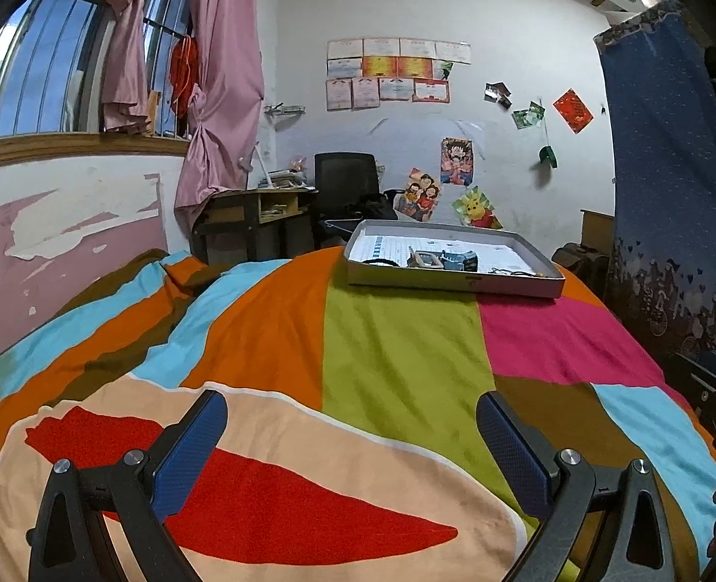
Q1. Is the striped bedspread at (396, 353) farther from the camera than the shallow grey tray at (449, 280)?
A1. Nope.

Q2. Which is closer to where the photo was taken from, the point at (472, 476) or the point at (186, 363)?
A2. The point at (472, 476).

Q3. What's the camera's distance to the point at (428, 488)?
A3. Around 19.8 centimeters.

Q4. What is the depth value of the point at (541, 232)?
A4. Around 208.3 centimeters.

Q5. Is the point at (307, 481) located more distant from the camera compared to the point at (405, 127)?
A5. Nope.

